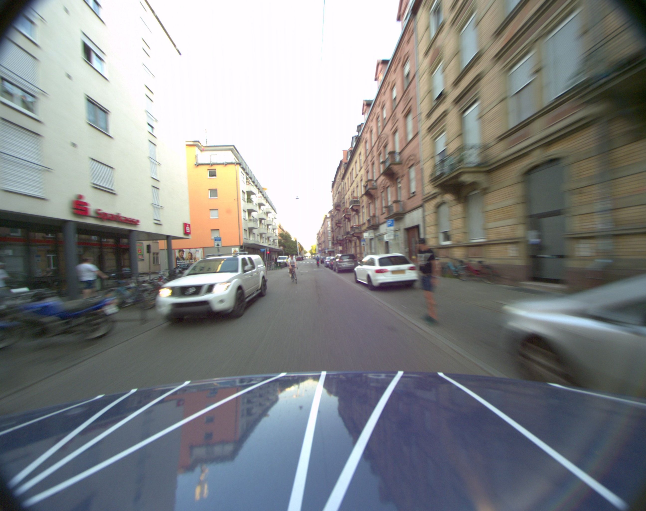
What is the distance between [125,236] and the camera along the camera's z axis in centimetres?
1362

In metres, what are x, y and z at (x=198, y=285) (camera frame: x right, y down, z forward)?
(-3.10, 0.68, 5.57)

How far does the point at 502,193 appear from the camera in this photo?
316 inches

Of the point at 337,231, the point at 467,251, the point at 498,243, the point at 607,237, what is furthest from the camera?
the point at 337,231

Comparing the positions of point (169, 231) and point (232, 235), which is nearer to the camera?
point (169, 231)

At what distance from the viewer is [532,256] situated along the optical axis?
24.0 feet

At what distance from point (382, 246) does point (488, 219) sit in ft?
47.1

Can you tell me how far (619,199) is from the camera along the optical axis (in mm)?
5037

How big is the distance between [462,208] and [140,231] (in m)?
16.6

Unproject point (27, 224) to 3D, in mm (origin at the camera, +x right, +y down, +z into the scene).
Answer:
(-11504, -1283, 8795)

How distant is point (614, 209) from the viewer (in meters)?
5.13

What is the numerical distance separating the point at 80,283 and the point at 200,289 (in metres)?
7.36

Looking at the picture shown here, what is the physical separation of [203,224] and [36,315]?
29.0 m

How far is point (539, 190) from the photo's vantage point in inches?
283

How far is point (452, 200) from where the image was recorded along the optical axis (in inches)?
426

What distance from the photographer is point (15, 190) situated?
7370 millimetres

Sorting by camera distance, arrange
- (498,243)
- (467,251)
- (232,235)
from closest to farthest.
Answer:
1. (498,243)
2. (467,251)
3. (232,235)

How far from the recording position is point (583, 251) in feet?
18.9

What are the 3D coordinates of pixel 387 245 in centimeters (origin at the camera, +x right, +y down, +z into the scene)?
(576, -113, 2068)

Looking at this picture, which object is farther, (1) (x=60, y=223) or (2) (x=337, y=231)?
(2) (x=337, y=231)

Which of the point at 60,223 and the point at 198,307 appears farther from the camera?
the point at 60,223

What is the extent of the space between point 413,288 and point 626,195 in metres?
5.65

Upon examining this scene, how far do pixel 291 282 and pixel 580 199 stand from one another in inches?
495
